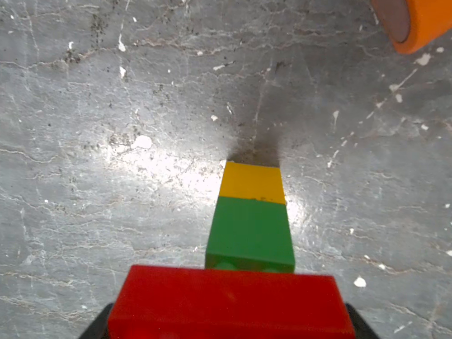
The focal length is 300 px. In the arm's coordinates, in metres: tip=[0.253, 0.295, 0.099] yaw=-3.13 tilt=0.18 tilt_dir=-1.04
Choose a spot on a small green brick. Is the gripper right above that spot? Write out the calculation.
Small green brick: pixel (249, 239)
Spot straight below the gripper: (233, 318)
Gap right in the picture ~ 0.003 m
Gap up in the picture ~ 0.012 m
Picture right, in the arm's axes = (cos(yaw), sin(yaw)) = (cos(-3.13), sin(-3.13)) = (-1.000, -0.012)
Picture up, in the arm's axes = (-sin(yaw), cos(yaw)) = (0.012, -1.000)
Move = gap right * picture right + gap up * picture up = 0.003 * (-1.000, -0.012) + 0.012 * (0.012, -1.000) = (-0.003, -0.012) m
Goal = tip + move = (0.253, 0.295) + (-0.003, -0.012) = (0.250, 0.283) m
Distance to move = sqrt((-0.003)**2 + (-0.012)**2) = 0.012 m
Lined up (within 0.02 m)? 0.012 < 0.02, so yes
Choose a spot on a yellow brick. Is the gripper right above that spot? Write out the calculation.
Yellow brick: pixel (252, 182)
Spot straight below the gripper: (233, 318)
Gap right in the picture ~ 0.003 m
Gap up in the picture ~ 0.015 m
Picture right, in the arm's axes = (cos(yaw), sin(yaw)) = (cos(-3.13), sin(-3.13)) = (-1.000, -0.012)
Picture up, in the arm's axes = (-sin(yaw), cos(yaw)) = (0.012, -1.000)
Move = gap right * picture right + gap up * picture up = 0.003 * (-1.000, -0.012) + 0.015 * (0.012, -1.000) = (-0.003, -0.015) m
Goal = tip + move = (0.253, 0.295) + (-0.003, -0.015) = (0.250, 0.280) m
Distance to move = sqrt((-0.003)**2 + (-0.015)**2) = 0.015 m
Lined up (within 0.02 m)? 0.015 < 0.02, so yes
